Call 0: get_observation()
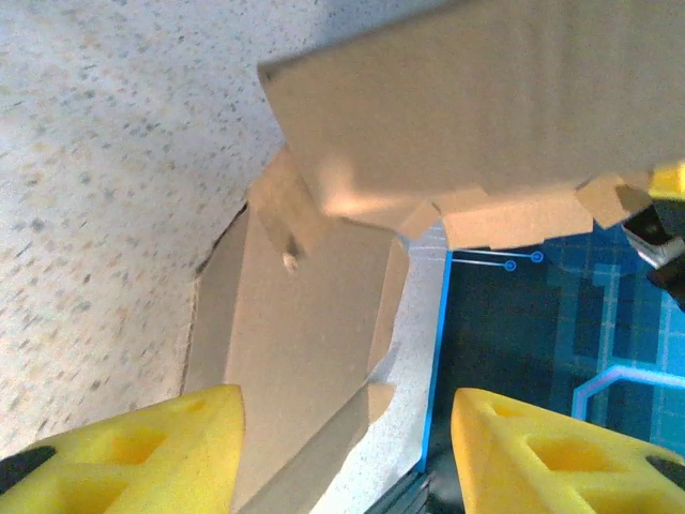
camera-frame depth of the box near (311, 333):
13.2 in.
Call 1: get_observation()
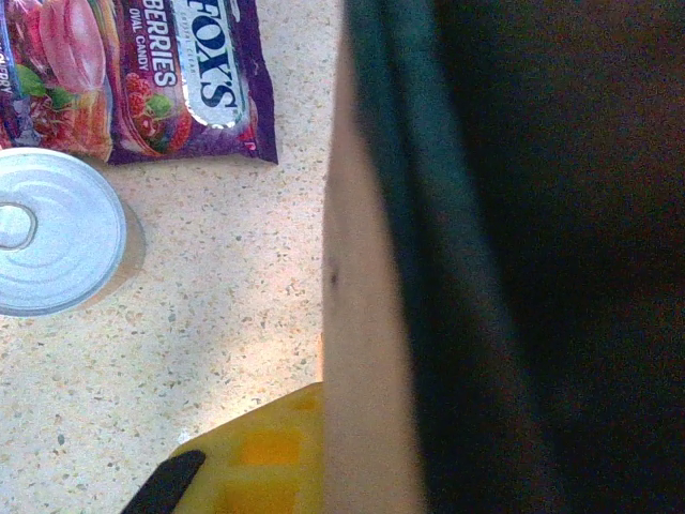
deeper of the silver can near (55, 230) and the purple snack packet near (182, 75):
The purple snack packet.
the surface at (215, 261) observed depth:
10.3 in.
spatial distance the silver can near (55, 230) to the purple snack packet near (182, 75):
4.3 in.
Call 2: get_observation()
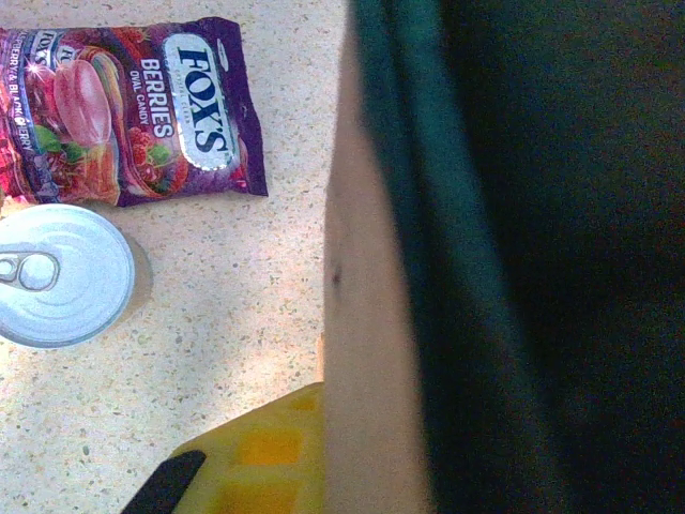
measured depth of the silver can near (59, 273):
8.4 in.
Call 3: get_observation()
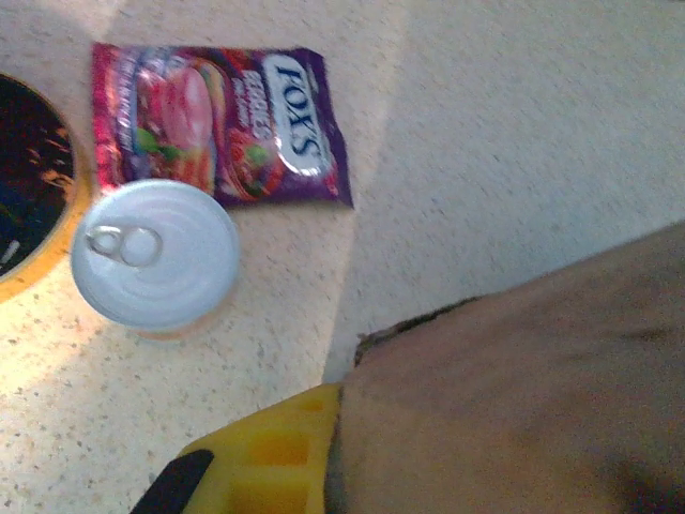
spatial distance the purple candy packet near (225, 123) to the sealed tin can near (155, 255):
4.3 in.
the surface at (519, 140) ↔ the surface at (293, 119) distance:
8.2 in.
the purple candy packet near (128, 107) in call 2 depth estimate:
10.2 in.
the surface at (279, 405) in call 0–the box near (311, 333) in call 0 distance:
2.4 in.
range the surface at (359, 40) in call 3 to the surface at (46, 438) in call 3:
14.1 in.
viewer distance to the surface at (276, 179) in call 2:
12.3 in.
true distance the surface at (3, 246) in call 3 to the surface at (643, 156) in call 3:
20.2 in.
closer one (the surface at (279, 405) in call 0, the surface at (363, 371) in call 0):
The surface at (279, 405) in call 0.
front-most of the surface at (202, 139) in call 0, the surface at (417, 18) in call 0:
The surface at (417, 18) in call 0.
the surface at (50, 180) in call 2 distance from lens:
9.9 in.
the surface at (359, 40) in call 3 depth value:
14.1 in.
